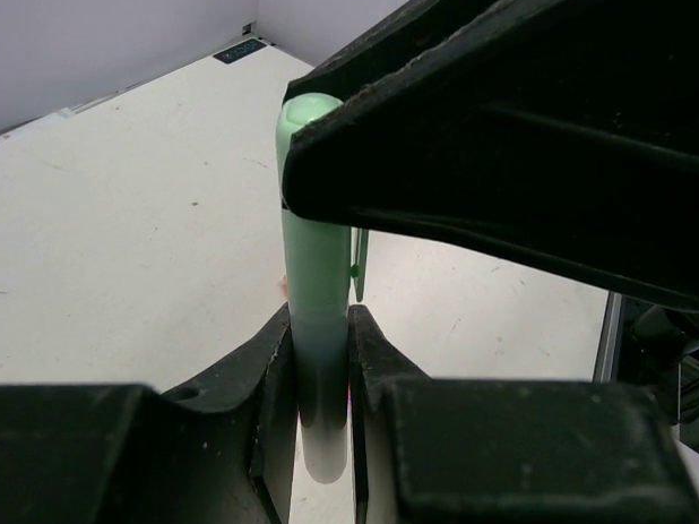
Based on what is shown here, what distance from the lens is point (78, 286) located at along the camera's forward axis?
0.415 meters

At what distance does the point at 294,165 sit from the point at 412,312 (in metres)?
0.426

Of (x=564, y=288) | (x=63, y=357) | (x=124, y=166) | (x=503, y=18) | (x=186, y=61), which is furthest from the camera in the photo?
(x=186, y=61)

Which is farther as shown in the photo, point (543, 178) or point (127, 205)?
point (127, 205)

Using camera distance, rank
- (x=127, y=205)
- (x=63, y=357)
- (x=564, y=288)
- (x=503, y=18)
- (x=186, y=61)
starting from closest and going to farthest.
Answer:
(x=503, y=18) < (x=63, y=357) < (x=127, y=205) < (x=564, y=288) < (x=186, y=61)

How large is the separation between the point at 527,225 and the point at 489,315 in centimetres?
45.4

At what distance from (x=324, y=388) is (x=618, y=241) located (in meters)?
0.076

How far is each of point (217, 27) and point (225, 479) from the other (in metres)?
0.854

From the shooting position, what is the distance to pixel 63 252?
43.3 centimetres

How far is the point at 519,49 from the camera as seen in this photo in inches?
2.43

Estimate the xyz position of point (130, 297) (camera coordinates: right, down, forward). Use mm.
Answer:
(-210, 34, 420)

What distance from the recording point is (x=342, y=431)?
0.425ft

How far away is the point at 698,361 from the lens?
541 millimetres

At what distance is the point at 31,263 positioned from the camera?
419 mm

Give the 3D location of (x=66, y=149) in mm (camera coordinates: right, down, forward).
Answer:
(-339, -134, 521)

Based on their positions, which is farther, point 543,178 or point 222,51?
point 222,51

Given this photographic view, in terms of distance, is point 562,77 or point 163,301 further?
point 163,301

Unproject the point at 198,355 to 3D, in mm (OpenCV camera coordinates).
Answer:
(-137, 85, 400)

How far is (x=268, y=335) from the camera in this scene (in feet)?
0.366

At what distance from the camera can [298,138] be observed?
2.97 inches

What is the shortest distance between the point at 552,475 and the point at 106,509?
34 millimetres

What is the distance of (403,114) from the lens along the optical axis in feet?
0.220

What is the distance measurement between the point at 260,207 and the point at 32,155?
0.269 metres
